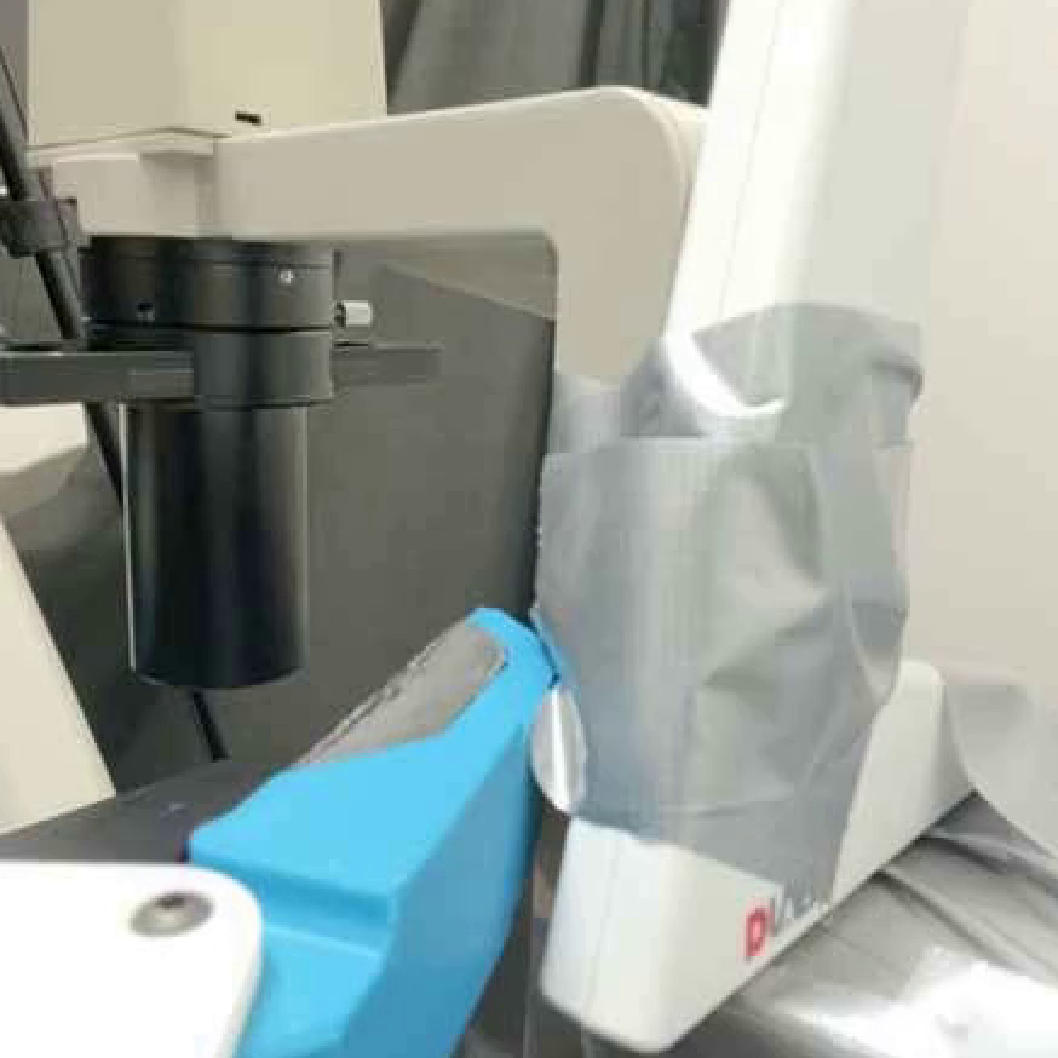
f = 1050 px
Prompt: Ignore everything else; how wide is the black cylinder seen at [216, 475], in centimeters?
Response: 4.2

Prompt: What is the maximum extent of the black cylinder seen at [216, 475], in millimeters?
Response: 68

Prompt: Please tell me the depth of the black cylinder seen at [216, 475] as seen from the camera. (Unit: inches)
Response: 9.8

